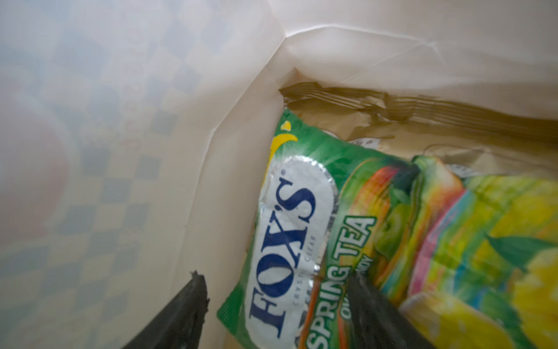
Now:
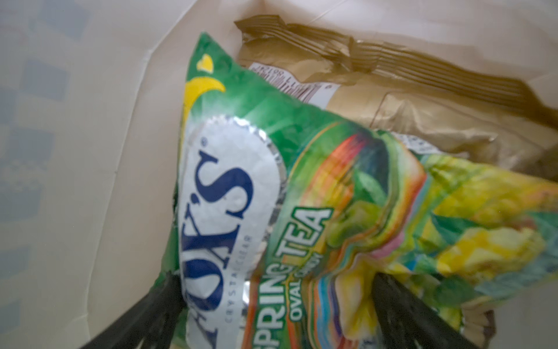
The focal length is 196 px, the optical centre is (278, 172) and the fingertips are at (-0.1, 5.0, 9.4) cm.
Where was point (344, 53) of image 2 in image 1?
[380, 106]
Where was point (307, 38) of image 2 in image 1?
[343, 96]
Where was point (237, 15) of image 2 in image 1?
[278, 85]
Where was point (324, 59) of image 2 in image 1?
[361, 112]
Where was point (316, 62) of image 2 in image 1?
[354, 118]
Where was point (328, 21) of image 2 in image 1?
[358, 82]
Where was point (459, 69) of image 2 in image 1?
[498, 113]
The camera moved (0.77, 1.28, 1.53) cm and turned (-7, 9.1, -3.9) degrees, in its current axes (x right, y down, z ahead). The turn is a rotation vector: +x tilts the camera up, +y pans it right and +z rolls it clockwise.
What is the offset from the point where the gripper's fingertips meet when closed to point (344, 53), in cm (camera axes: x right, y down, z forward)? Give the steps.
Match in image 1: (380, 106)
Lens distortion: small
Corrected for the turn = (380, 106) rotated by (7, -9.1, 3.9) degrees = (352, 90)
Shift in y = 90 - 53 = 37 px
Pixels from centre = 90 - 172 = -82 px
Depth = (focal length · move down - pixels from centre · move ahead) / shift = (196 · 1.28 - (-82) · 1.53) / 37 = (250.88 - (-125.46)) / 37 = 376.34 / 37 = 10.2 cm
Right of the camera ≈ 3.4 cm
Down from the camera ≈ -5.8 cm
Offset = (right, down, depth) - fingertips = (3.4, -5.8, 10.2) - (-0.1, 5.0, 9.4) = (3.5, -10.8, 0.8) cm
Would the fingertips close on that exact spot? no
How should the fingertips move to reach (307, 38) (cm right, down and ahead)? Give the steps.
Match in image 1: (343, 96)
Lens distortion: small
Corrected for the turn = (343, 96) rotated by (7, -9.1, 3.9) degrees = (318, 75)
Shift in y = 75 - 38 = 37 px
Pixels from centre = 75 - 172 = -97 px
Depth = (focal length · move down - pixels from centre · move ahead) / shift = (196 · 1.28 - (-97) · 1.53) / 37 = (250.88 - (-148.41)) / 37 = 399.29 / 37 = 10.8 cm
Right of the camera ≈ 1.6 cm
Down from the camera ≈ -6.9 cm
Offset = (right, down, depth) - fingertips = (1.6, -6.9, 10.8) - (-0.1, 5.0, 9.4) = (1.7, -11.9, 1.4) cm
Would the fingertips close on that exact spot? no
